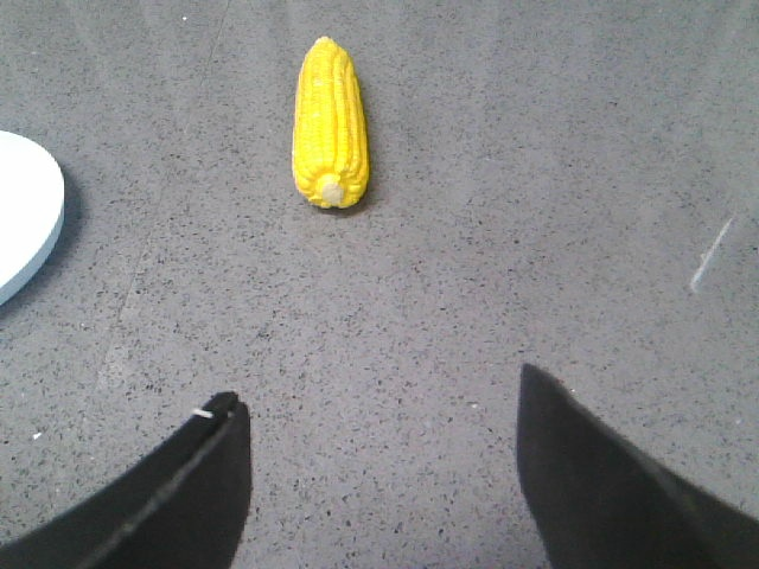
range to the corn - 14.9 inches.
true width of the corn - 2.0 inches.
